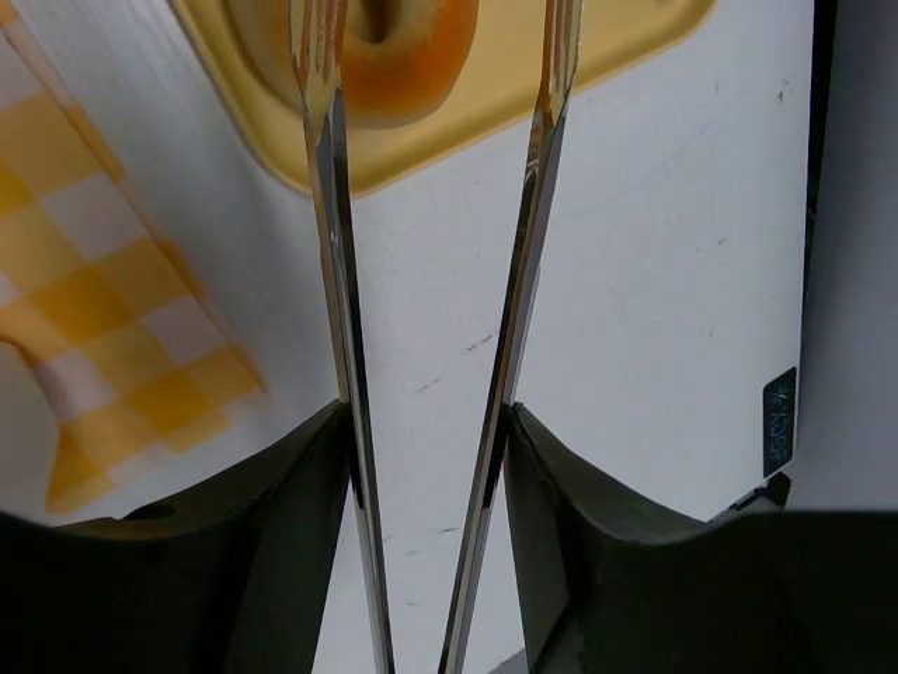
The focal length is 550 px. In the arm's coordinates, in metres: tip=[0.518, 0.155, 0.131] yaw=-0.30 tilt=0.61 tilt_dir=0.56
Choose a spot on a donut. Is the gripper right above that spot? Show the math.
Donut: pixel (400, 42)
Spot straight below the gripper: (330, 285)
Error right in the image: about 0.020 m
Error up in the image: about 0.092 m
Image right, in the arm's axes = (cos(yaw), sin(yaw)) = (cos(-0.30), sin(-0.30)) = (0.955, -0.296)
Image up, in the arm's axes = (-sin(yaw), cos(yaw)) = (0.296, 0.955)
Move = error right * image right + error up * image up = 0.020 * (0.955, -0.296) + 0.092 * (0.296, 0.955) = (0.046, 0.082) m
New position = tip + move = (0.518, 0.155) + (0.046, 0.082) = (0.564, 0.237) m
Distance to move = sqrt(0.046^2 + 0.082^2) = 0.094 m
Lined up (within 0.02 m)? 0.094 >= 0.02, so no
